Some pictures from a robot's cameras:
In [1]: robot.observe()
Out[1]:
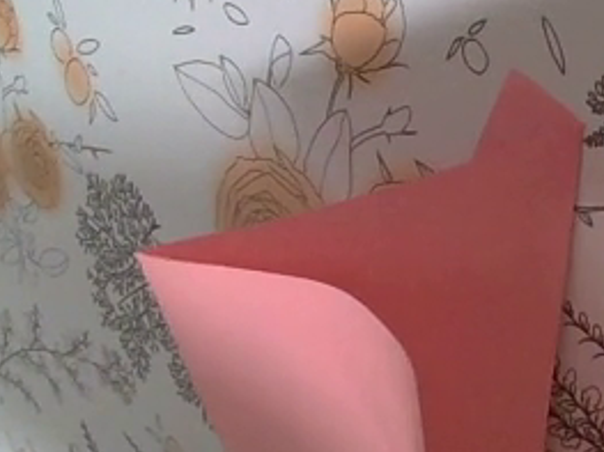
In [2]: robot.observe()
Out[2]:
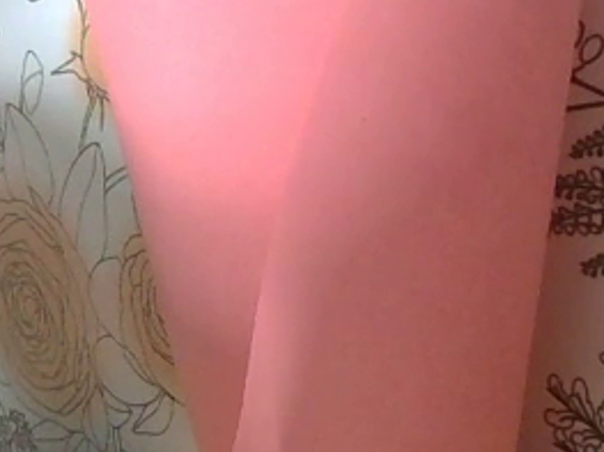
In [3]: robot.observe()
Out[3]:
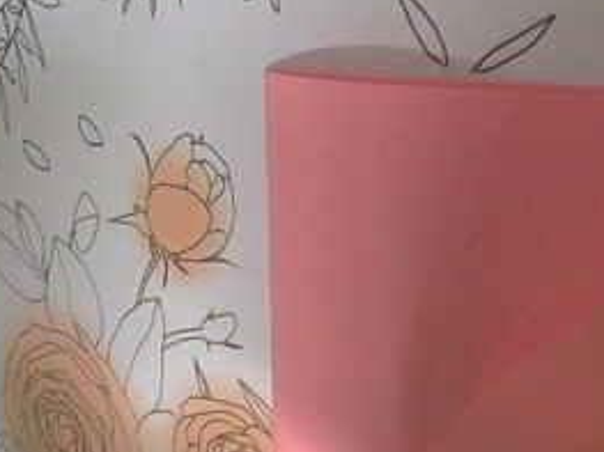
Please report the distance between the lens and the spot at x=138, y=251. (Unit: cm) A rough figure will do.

13 cm

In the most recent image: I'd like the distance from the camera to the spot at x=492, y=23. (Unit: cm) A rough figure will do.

8 cm

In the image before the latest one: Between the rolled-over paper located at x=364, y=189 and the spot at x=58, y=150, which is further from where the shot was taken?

The spot at x=58, y=150

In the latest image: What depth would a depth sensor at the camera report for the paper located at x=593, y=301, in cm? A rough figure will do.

8 cm

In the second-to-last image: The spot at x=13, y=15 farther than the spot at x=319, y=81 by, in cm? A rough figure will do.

5 cm

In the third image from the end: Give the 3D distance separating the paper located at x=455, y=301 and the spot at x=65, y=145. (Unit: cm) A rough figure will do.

16 cm

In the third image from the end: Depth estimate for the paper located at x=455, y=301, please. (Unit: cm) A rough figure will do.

12 cm

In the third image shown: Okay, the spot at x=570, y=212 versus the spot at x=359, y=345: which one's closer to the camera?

The spot at x=570, y=212

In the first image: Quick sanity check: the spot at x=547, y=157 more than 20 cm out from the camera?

No

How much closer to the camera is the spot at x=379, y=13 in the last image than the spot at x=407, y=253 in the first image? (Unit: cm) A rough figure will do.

3 cm

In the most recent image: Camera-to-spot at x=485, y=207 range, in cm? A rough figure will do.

9 cm

